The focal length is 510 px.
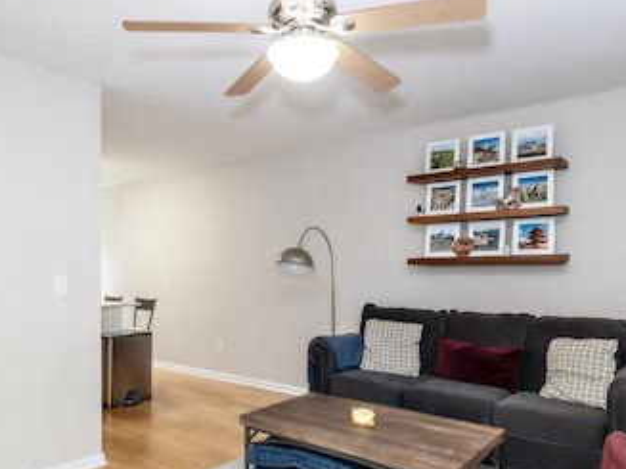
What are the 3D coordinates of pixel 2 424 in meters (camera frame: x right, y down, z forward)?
(-1.72, 1.06, 2.67)

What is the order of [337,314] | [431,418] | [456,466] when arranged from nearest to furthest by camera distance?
[456,466]
[431,418]
[337,314]

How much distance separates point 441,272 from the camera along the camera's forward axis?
163 inches

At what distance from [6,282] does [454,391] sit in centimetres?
270

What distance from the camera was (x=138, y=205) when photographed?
6.46 metres

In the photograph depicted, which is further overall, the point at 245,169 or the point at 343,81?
the point at 245,169

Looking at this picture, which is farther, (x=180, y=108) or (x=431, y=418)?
(x=180, y=108)

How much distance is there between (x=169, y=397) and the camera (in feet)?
15.4

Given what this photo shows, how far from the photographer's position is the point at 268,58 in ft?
6.62

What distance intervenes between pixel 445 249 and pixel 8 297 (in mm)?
3027

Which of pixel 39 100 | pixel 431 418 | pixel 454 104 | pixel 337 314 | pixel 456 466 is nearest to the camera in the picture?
pixel 456 466

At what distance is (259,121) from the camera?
411 centimetres

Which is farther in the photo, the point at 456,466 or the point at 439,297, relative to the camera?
the point at 439,297

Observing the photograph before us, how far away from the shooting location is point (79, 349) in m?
3.07

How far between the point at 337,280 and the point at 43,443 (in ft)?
9.02

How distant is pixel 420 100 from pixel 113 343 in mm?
3131

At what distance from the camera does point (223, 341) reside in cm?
546

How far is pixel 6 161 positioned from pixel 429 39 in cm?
237

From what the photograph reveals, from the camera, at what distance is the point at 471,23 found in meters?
2.60

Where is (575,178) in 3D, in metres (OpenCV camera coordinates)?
(1.80, -0.36, 3.64)

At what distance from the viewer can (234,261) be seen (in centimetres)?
544

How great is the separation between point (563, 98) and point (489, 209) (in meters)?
0.87

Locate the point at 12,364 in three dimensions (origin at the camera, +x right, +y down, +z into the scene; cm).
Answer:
(-169, 74, 275)
